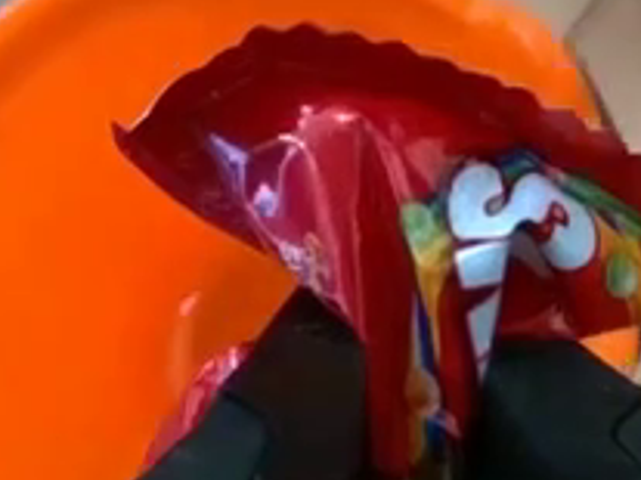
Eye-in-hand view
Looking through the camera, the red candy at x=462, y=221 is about 3.6 inches away.
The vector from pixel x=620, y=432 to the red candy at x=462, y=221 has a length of 1.1 inches.
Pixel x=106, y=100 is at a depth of 10.1 inches.
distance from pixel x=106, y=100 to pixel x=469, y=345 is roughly 7.3 inches
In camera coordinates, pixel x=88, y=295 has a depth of 11.2 inches.
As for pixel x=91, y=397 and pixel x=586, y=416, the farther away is pixel x=91, y=397.
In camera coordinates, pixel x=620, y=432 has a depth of 2.8 inches.
